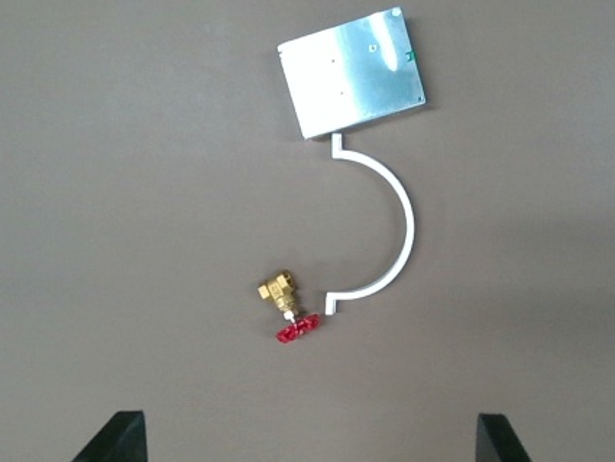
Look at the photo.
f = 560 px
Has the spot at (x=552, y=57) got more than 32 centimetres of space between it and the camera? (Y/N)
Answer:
Y
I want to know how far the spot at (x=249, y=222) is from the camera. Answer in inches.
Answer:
25 inches
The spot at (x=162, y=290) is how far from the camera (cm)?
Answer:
67 centimetres
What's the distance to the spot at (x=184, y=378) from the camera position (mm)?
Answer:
685 millimetres
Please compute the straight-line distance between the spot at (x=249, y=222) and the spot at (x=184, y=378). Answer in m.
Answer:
0.21 metres
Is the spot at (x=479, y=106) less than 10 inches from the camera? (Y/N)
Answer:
N
